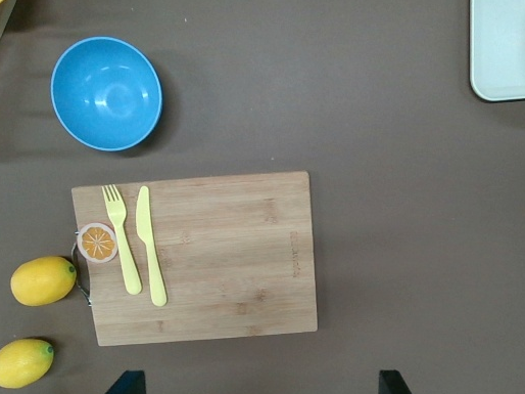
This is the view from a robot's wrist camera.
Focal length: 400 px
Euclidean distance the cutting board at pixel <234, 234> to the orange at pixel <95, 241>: 0.20 meters.
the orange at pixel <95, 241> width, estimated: 0.05 meters.
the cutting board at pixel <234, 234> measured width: 0.32 meters.
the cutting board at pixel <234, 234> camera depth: 0.56 meters.
